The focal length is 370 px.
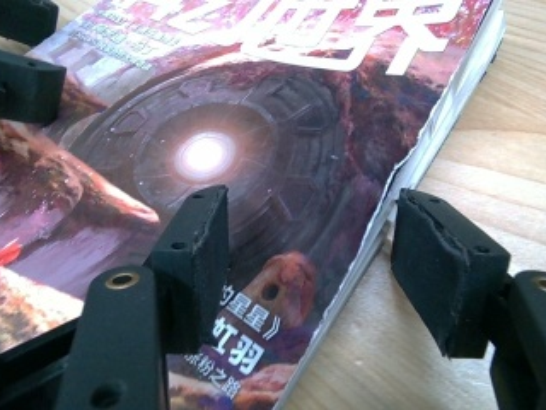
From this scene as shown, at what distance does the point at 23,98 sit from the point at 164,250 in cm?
10.7

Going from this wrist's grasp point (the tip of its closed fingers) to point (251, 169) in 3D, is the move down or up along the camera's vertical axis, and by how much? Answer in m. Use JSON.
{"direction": "up", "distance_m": 0.020}

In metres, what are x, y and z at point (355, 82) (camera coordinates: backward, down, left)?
(-0.118, -0.039, -0.026)

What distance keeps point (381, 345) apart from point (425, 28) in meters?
0.099

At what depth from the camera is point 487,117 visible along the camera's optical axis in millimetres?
128

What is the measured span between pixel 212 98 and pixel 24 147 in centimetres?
7.5

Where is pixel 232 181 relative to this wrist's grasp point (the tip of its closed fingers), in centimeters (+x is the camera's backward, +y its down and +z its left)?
(-0.6, -1.6, 2.4)

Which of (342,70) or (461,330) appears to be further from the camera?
(342,70)

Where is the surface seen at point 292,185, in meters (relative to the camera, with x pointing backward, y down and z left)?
(-0.110, -0.006, -0.006)

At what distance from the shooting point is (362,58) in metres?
0.122

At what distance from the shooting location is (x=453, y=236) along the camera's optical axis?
0.232 ft

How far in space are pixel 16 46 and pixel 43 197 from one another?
11.6cm

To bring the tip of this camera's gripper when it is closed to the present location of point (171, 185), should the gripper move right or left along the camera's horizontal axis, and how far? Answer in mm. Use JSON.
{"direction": "left", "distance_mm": 44}

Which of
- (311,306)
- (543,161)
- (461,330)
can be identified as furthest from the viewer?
(543,161)

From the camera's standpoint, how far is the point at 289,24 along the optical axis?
5.83 inches

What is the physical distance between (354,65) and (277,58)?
0.106ft

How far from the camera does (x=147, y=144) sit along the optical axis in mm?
134

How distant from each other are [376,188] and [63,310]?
8.5 cm

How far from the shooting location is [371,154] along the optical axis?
100 mm

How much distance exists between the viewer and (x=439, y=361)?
0.305ft

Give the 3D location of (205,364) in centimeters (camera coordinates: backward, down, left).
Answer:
(-8.3, 3.6, 1.5)

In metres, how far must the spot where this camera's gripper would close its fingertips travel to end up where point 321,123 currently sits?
0.035

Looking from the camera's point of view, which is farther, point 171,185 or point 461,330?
point 171,185

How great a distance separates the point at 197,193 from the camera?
94mm

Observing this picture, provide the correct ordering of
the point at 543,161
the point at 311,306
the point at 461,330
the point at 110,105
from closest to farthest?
1. the point at 461,330
2. the point at 311,306
3. the point at 543,161
4. the point at 110,105

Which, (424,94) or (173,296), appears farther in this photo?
(424,94)

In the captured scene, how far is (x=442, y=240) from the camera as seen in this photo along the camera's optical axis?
73 mm
